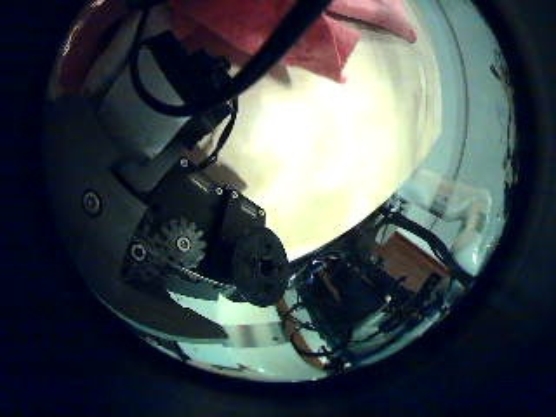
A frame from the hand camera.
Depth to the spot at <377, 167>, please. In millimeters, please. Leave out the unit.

149

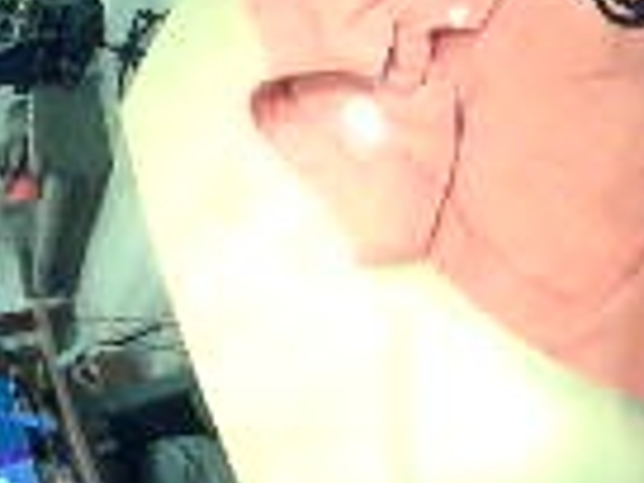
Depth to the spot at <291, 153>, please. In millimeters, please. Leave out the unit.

275

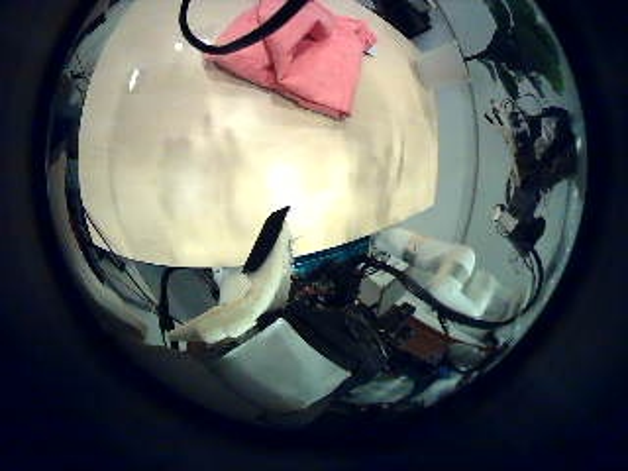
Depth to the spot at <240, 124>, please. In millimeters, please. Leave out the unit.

230

